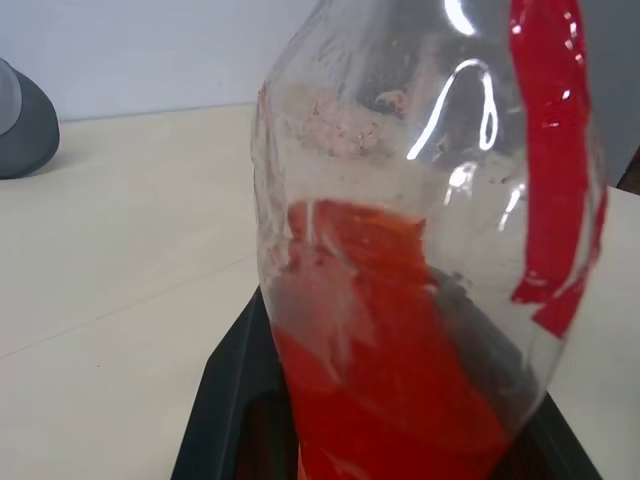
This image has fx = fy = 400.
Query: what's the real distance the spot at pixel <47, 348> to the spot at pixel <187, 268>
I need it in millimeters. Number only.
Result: 101
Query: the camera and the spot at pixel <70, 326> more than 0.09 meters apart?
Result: Yes.
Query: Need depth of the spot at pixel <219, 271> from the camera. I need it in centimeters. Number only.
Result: 29.3
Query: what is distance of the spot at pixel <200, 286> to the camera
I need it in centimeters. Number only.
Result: 27.9
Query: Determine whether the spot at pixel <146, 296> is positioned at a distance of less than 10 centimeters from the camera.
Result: No.
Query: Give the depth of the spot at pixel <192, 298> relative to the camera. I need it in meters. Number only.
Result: 0.268
